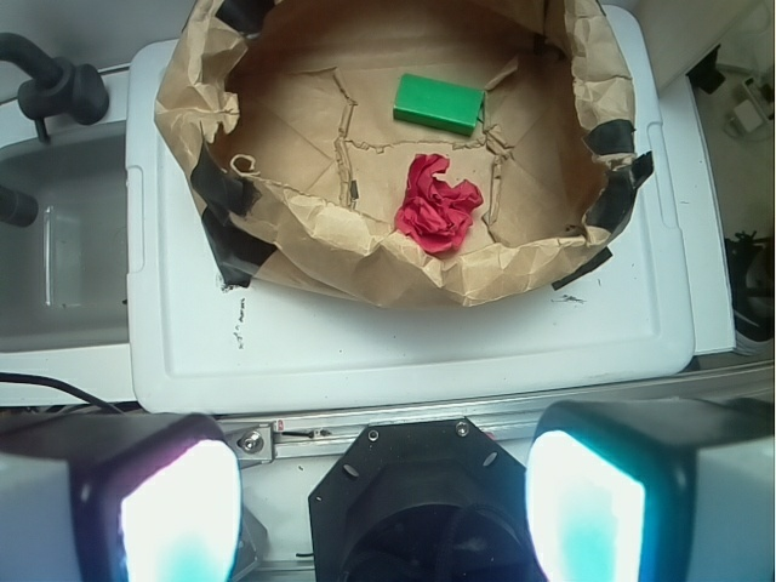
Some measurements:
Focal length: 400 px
Operator: Is the green block at column 439, row 103 narrow enough to fit in a gripper that opens to 0.9 inches? Answer yes or no.
Robot: No
Operator: To land on the green block at column 439, row 103, should the red paper at column 439, row 206 move up or down on screen?
Robot: up
